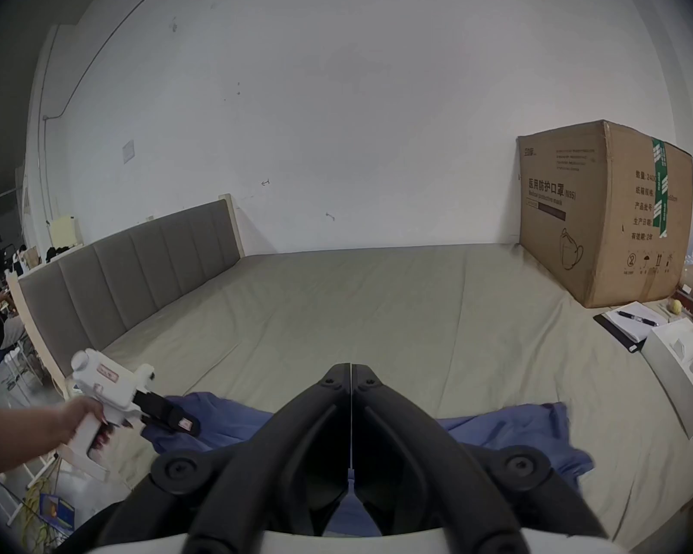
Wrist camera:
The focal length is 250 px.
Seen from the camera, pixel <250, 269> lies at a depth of 1.2 metres.
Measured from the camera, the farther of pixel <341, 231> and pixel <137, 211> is pixel <137, 211>.
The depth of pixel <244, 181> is 1.2 metres.
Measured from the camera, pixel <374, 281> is 0.8 metres away.
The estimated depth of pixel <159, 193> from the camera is 1.4 metres.
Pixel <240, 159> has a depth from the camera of 1.2 metres.
